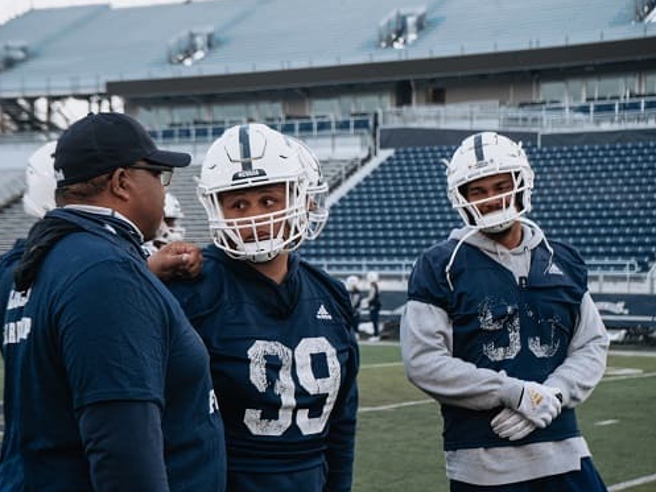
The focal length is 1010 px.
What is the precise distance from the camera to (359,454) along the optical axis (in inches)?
286

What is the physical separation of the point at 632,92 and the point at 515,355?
28938 millimetres

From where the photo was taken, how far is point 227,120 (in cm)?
3627

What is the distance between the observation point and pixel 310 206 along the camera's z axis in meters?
3.22

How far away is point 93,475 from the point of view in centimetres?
202

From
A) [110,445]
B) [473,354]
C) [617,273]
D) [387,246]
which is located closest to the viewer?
[110,445]

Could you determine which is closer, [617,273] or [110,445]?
[110,445]

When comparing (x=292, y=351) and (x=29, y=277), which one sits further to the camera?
(x=292, y=351)

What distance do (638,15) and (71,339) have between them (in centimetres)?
3033

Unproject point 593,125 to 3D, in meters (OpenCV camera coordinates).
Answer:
(6.91, -3.13, 26.42)

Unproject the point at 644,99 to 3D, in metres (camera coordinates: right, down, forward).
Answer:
(8.75, -4.05, 28.02)

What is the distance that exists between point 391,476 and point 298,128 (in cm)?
2477

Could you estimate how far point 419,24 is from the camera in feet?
111

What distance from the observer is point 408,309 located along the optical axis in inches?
138

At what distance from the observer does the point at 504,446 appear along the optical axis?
330 centimetres

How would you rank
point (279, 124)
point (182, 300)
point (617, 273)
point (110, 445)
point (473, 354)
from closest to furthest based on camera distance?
point (110, 445)
point (182, 300)
point (473, 354)
point (617, 273)
point (279, 124)

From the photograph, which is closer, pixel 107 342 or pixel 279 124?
pixel 107 342

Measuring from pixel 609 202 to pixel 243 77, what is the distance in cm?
1573

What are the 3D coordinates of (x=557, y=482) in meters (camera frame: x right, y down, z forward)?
(0.75, 0.77, 3.30)

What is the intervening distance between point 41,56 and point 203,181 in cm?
4015

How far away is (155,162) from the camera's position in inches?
93.4

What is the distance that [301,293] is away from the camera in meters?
3.06

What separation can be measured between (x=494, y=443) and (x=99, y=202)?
163 centimetres
